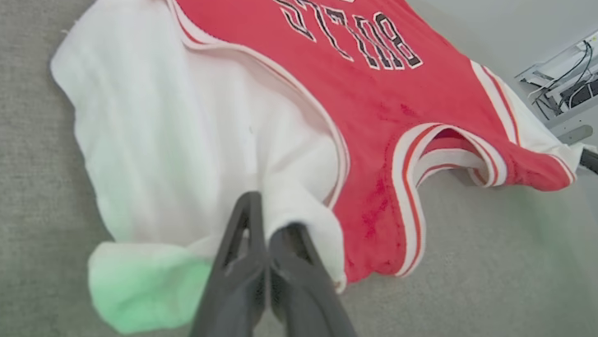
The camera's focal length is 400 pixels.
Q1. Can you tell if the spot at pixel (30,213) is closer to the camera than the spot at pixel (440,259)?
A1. Yes.

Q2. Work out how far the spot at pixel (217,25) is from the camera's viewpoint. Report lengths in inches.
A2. 8.3 inches.

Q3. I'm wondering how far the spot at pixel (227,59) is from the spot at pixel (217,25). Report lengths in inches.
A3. 1.7 inches.

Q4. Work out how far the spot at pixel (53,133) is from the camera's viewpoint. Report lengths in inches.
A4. 5.7 inches.

